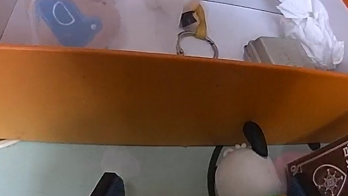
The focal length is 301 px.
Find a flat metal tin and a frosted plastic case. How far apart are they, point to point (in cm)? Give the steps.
Flat metal tin: at (278, 54), depth ≈ 18.0 cm
Frosted plastic case: at (108, 15), depth ≈ 11.3 cm
Difference across the image ≈ 8.5 cm
Depth difference = 18.0 - 11.3 = 6.7 cm
Total distance = sqrt(difference across the image^2 + depth difference^2) = sqrt(8.5^2 + 6.7^2) = 10.8 cm
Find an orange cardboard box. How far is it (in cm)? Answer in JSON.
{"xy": [157, 97], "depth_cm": 10.8}
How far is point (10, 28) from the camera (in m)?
0.155
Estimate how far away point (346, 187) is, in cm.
12.6
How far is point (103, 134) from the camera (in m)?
0.129
